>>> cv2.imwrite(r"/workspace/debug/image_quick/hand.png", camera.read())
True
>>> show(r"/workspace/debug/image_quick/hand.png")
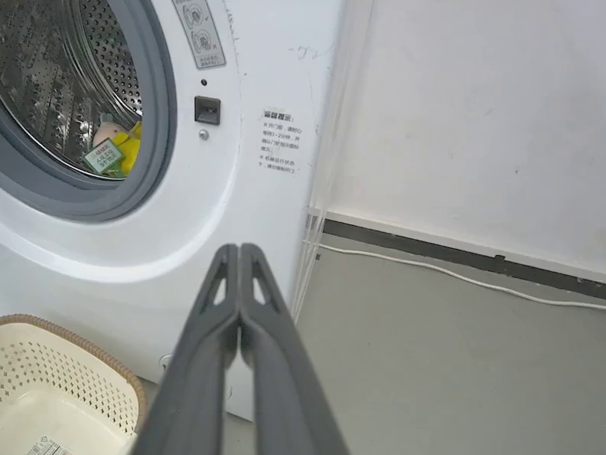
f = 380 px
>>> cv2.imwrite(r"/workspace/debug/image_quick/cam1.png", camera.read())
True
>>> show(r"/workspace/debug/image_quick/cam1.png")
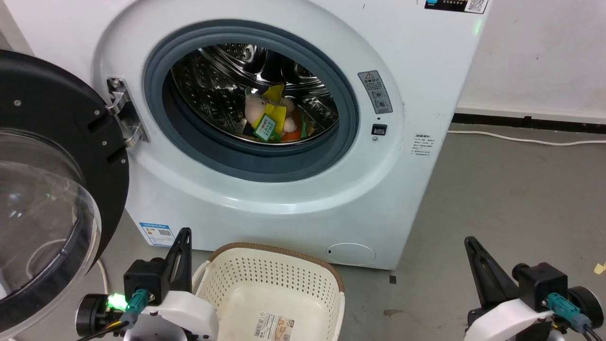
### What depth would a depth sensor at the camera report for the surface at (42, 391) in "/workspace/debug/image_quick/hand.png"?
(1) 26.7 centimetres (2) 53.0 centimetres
2

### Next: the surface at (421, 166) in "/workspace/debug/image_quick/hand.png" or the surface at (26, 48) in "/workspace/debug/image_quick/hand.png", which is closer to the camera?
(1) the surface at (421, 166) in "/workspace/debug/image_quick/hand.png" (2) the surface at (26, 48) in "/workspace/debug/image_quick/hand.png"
2

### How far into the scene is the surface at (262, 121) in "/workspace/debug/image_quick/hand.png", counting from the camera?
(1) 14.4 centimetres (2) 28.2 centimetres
2

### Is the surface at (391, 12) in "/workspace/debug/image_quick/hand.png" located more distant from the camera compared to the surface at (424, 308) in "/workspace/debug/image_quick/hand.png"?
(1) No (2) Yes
1

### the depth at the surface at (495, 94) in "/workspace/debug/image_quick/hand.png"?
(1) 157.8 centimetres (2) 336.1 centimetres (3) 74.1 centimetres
3

